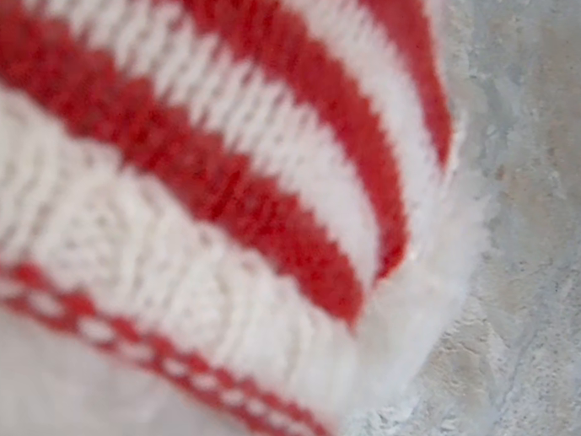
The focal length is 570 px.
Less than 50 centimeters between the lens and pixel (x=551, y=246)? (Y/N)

Y.

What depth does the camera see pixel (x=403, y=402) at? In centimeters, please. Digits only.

18.6

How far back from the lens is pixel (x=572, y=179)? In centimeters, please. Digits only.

23.7

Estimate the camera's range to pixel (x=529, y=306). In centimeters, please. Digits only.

22.0

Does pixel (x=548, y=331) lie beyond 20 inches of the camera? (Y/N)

N.

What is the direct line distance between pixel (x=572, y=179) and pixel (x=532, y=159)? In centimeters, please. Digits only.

2.1

